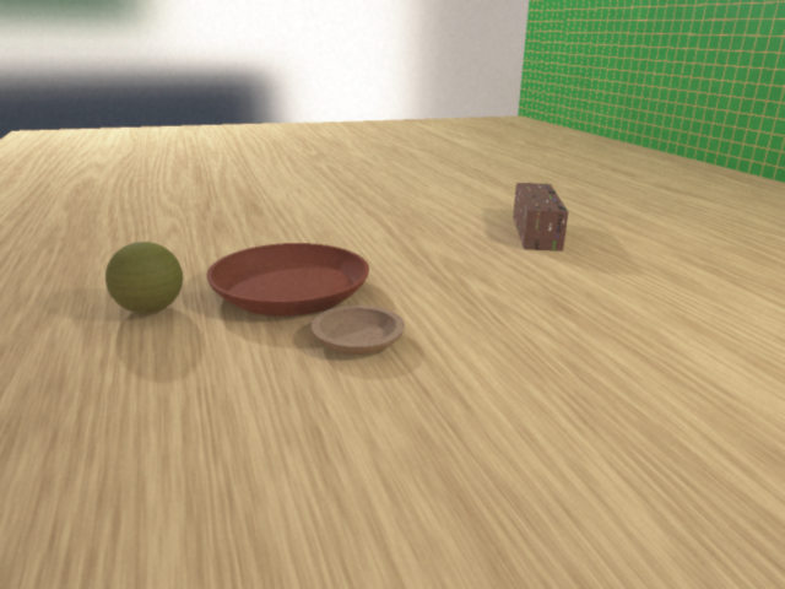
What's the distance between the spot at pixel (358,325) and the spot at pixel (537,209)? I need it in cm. 19.8
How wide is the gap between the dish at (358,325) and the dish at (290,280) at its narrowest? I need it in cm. 0.6
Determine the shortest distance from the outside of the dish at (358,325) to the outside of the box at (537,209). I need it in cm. 17.3
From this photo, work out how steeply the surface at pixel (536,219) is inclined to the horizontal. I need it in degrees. 90
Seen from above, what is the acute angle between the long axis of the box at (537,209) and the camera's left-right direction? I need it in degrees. 85
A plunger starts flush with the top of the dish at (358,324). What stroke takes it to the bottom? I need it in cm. 0.7
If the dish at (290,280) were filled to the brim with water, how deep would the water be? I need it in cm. 1.2
